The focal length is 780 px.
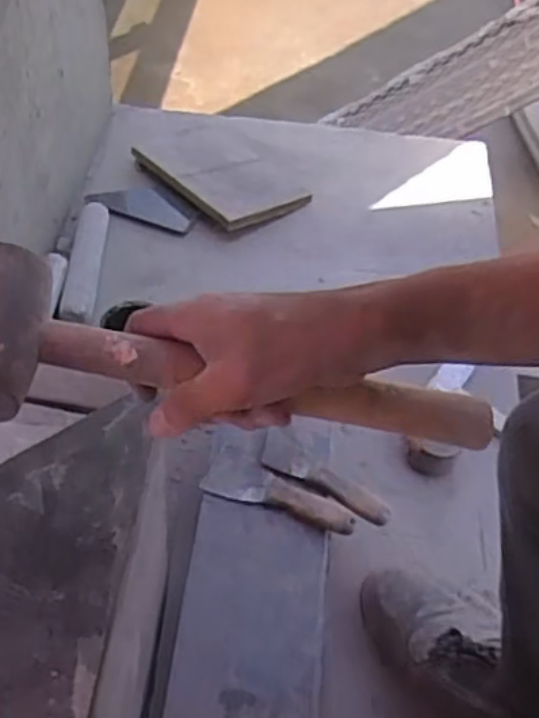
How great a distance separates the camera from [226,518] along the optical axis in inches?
36.73

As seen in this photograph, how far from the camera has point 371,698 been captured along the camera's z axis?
0.923 metres

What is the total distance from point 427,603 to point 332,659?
128 millimetres

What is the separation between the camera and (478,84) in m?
2.520

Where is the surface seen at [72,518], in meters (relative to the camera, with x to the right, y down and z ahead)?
(-0.138, 0.110, 0.534)

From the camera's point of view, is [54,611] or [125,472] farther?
[125,472]

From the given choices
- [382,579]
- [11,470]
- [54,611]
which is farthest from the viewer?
[382,579]

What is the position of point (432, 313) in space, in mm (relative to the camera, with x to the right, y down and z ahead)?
(82, -24, 423)

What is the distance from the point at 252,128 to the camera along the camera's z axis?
1631 mm

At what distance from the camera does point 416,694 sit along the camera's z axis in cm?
93.8

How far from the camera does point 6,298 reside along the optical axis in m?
0.427

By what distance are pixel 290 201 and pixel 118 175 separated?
33.1 centimetres

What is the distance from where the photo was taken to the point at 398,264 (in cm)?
143.6

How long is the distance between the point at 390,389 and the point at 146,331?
0.490 feet

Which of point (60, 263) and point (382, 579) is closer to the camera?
point (382, 579)

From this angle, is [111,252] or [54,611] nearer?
[54,611]

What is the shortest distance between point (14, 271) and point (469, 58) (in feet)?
8.215

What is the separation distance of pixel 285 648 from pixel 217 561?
0.113 m

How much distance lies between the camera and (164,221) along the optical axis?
4.609ft

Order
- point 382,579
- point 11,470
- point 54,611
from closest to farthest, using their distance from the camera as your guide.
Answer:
point 54,611, point 11,470, point 382,579

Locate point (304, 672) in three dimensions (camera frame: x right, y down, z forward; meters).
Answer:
(0.031, 0.326, 0.842)

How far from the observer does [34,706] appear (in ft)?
1.477

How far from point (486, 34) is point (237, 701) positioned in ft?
7.958
